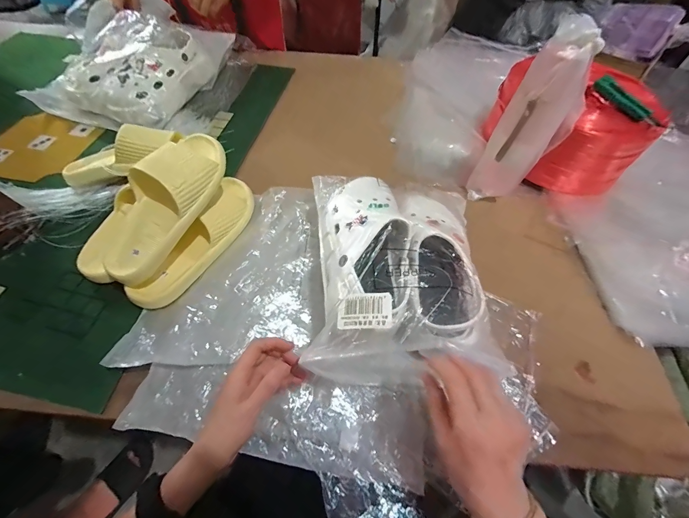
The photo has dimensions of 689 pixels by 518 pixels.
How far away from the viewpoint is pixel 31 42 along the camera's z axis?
2.784ft

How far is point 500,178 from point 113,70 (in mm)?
795

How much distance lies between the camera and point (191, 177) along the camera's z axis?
444 mm

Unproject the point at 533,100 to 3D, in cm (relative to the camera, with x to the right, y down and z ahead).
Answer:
(26.7, -22.4, 43.8)

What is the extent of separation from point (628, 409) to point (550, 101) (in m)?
0.42

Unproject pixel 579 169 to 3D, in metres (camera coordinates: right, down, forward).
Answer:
(0.424, -0.162, 0.559)

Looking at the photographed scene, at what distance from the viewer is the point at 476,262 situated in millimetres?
544

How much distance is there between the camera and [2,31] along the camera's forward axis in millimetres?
938

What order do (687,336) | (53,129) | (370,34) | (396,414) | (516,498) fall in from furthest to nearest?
(370,34) → (53,129) → (687,336) → (396,414) → (516,498)

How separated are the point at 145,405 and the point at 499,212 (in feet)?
2.05

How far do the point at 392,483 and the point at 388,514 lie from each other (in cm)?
2.9

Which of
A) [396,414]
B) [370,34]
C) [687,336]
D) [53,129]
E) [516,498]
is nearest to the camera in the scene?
[516,498]

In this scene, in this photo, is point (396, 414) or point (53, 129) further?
point (53, 129)

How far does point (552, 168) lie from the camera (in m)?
0.58

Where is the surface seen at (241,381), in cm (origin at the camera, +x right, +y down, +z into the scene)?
(-11.1, 13.3, 33.5)

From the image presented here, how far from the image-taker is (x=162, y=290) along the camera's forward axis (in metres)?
0.46

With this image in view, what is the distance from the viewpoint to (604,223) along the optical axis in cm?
51.5

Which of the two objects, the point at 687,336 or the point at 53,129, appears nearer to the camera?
the point at 687,336

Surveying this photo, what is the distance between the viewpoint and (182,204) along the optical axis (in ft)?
1.44

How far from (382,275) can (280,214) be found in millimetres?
252

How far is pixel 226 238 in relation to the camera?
515mm

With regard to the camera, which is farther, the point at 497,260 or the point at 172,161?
the point at 497,260

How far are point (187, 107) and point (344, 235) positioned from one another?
1.762 ft
